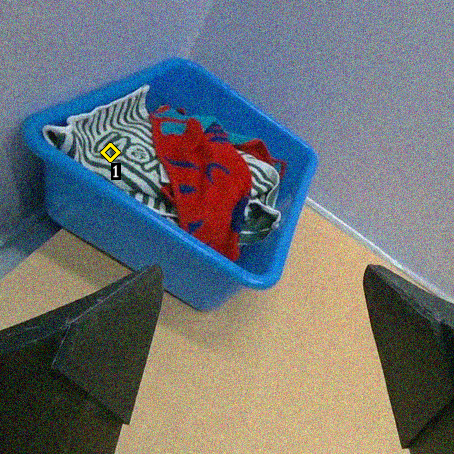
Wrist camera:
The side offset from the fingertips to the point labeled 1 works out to 20.0 centimeters left.
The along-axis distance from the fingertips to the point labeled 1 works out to 28.0 centimeters.
